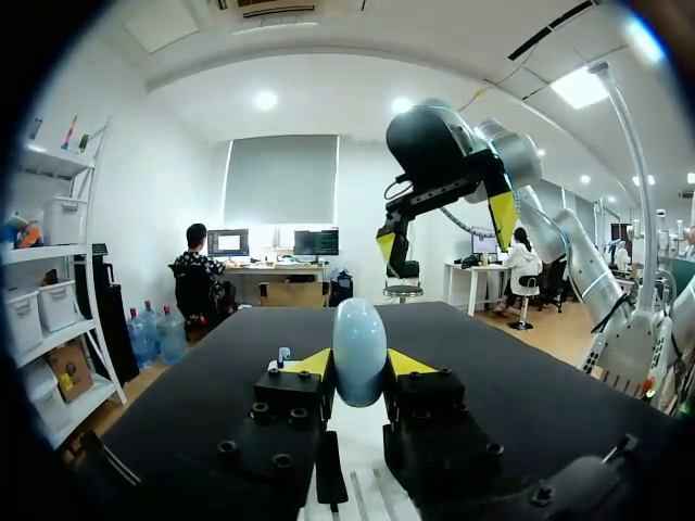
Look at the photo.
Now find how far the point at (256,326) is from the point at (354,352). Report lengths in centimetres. 49.4 cm.
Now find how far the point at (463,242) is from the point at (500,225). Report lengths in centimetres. 308.4 cm.
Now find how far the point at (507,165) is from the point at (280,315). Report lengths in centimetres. 64.3 cm.
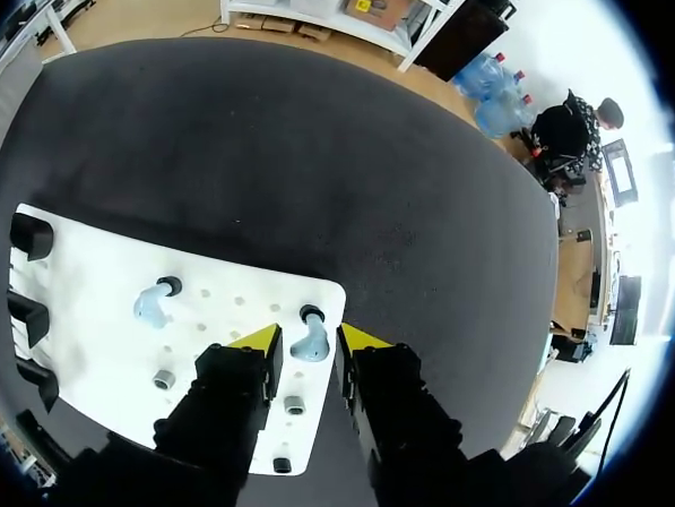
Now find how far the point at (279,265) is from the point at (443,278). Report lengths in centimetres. 12.1 cm.
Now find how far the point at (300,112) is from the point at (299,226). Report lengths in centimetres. 8.2 cm.
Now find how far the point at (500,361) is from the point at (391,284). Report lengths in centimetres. 17.9 cm.
